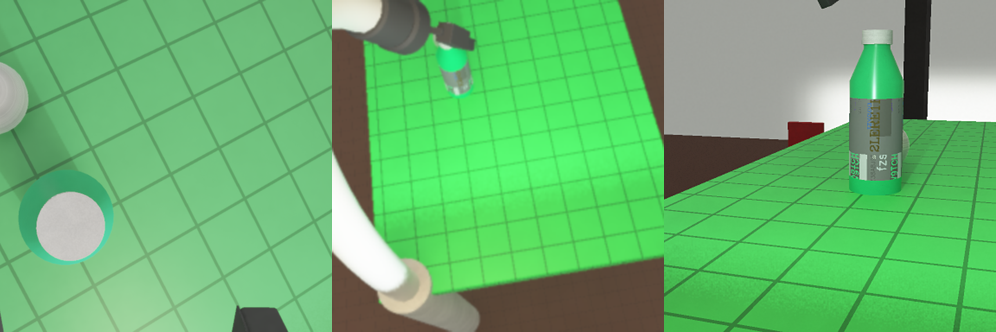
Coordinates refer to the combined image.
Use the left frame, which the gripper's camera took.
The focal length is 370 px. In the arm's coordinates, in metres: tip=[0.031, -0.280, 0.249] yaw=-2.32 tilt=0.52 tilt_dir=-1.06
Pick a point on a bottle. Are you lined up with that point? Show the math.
Bottle: at (66, 217)
Where the gripper would land: (79, 241)
Gap right in the image ≈ -0.017 m
Gap up in the image ≈ 0.035 m
Image right, in the arm's axes = (cos(yaw), sin(yaw)) = (cos(-2.32), sin(-2.32)) = (-0.681, -0.732)
Image up, in the arm's axes = (-sin(yaw), cos(yaw)) = (0.732, -0.681)
Move = gap right · image right + gap up · image up = -0.017 · (-0.681, -0.732) + 0.035 · (0.732, -0.681) = (0.037, -0.011) m
Goal = tip + move = (0.031, -0.280) + (0.037, -0.011) = (0.068, -0.291) m
Distance to move = √(0.037² + (-0.011)²) = 0.039 m
Lined up (within 0.02 m)? 0.039 ≥ 0.02, so no
